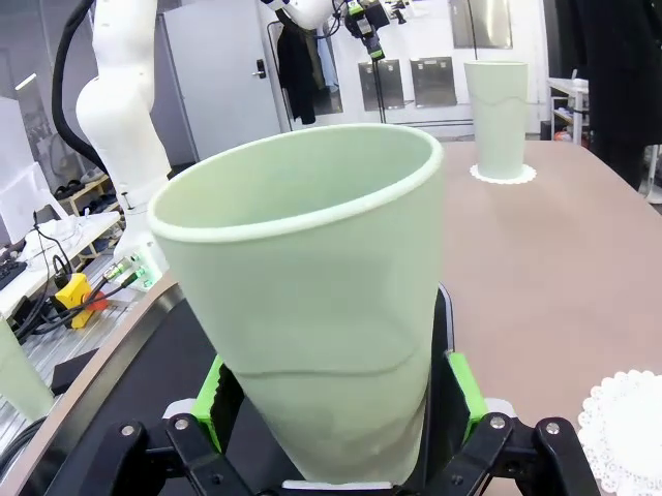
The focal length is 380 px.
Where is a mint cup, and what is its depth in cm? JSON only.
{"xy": [300, 238], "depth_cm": 7.0}
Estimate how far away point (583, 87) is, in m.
2.101
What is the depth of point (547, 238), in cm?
33.1
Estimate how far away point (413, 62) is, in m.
3.325
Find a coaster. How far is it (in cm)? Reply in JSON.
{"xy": [530, 173], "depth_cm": 47.5}
